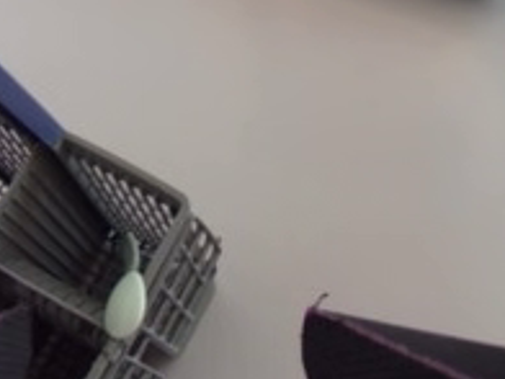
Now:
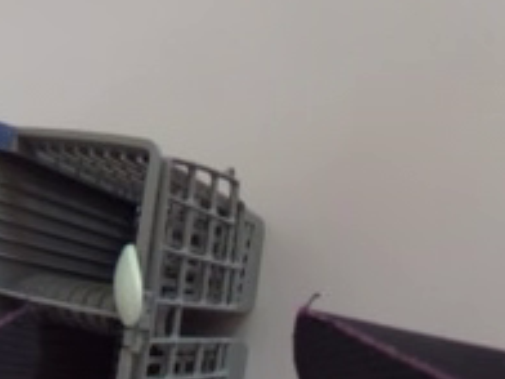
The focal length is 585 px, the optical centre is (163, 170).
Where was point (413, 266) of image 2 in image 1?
hidden
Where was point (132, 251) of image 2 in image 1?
[140, 278]
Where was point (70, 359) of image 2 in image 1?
hidden
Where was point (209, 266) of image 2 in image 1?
[177, 311]
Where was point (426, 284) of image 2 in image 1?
out of view
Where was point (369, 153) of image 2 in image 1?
[326, 266]
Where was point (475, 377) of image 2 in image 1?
on the gripper
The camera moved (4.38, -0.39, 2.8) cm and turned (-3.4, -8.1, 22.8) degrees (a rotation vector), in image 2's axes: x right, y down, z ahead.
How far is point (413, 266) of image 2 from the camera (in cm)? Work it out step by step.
In image 1: hidden, so can't triangulate
Depth by eye: about 24.9 cm
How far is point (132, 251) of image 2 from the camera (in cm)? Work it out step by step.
In image 1: (140, 278)
Lens distortion: small
With the camera's turn undone = (140, 278) rotated by (3.4, 8.1, -22.8) degrees = (258, 228)
Disparity in x = 258 - 132 = 126 px
Pixels from centre = 258 - 163 = 95 px
Depth = (focal length * move right - pixels from centre * move ahead) / disparity = (585 * 4.38 - 95 * 2.8) / 126 = (2562.3 - 266) / 126 = 2296.3 / 126 = 18.2 cm
